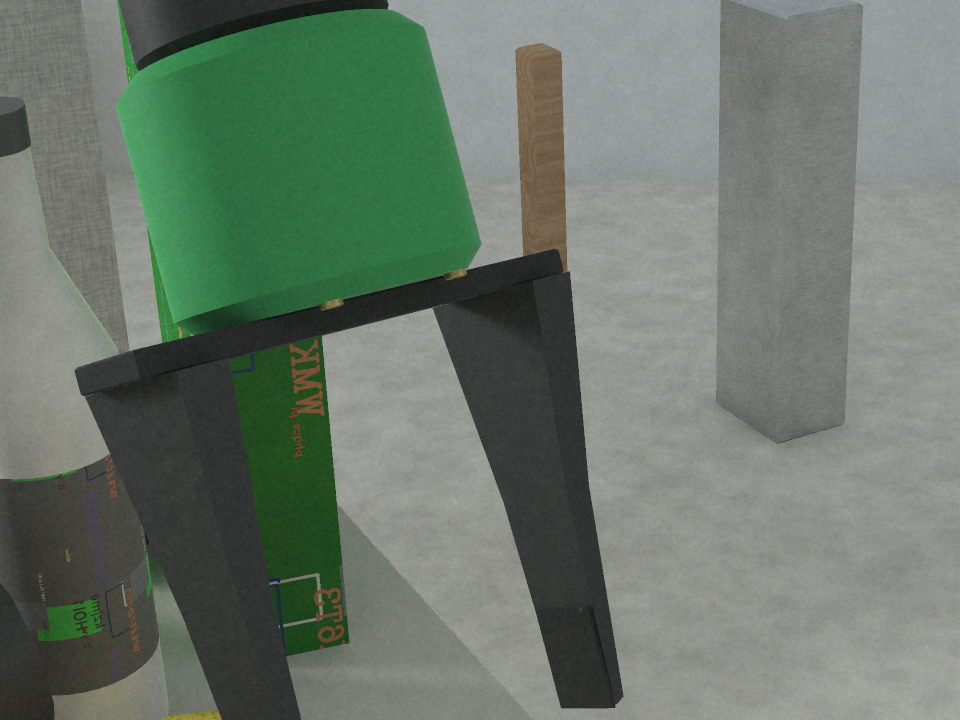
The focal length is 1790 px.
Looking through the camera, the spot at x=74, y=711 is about 81 cm away.
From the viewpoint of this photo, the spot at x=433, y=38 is 370 cm away.
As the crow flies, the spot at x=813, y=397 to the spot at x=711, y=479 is 22 cm.
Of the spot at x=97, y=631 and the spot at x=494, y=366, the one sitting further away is the spot at x=97, y=631.
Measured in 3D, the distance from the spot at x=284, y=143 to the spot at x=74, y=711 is 52 cm.
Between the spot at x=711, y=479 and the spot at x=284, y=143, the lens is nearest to the spot at x=284, y=143.
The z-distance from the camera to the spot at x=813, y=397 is 265 cm.
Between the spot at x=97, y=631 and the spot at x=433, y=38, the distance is 301 cm.
